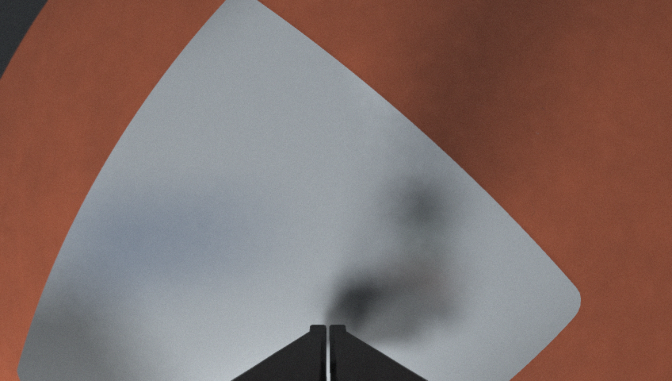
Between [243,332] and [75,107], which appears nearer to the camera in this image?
[243,332]

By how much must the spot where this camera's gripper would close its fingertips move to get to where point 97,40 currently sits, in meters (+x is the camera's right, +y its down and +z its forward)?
(-0.181, -0.185, 0.062)

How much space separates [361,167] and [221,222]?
7.7 centimetres

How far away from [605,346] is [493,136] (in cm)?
12.1

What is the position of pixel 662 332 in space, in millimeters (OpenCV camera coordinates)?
(171, 74, 115)

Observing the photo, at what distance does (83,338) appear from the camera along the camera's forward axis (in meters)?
0.202

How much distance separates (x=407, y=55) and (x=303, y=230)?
0.097 meters

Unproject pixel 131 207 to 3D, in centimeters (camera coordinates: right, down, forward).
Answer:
(-12.6, 1.0, 19.0)

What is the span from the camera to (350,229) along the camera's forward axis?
0.158 m

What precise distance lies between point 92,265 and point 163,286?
71 millimetres

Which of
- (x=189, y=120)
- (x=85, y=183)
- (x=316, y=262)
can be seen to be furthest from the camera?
(x=85, y=183)

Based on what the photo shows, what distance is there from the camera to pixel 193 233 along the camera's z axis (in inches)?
7.00

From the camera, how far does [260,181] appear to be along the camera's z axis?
0.169m

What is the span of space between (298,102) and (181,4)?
0.115 meters

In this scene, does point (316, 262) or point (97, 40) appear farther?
point (97, 40)

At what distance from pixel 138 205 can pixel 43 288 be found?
6.04 inches

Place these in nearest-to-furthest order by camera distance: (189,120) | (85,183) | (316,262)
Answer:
(316,262)
(189,120)
(85,183)

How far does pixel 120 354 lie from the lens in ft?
0.627

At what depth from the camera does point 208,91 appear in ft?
0.590

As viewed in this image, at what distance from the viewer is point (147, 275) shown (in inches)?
7.30

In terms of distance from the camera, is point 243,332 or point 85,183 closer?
point 243,332

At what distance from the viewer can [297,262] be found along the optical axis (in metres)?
0.163

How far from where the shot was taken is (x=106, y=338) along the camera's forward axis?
195 mm

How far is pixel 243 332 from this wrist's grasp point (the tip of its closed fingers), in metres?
0.049

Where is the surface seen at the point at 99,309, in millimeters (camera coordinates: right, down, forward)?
(-166, 84, 197)
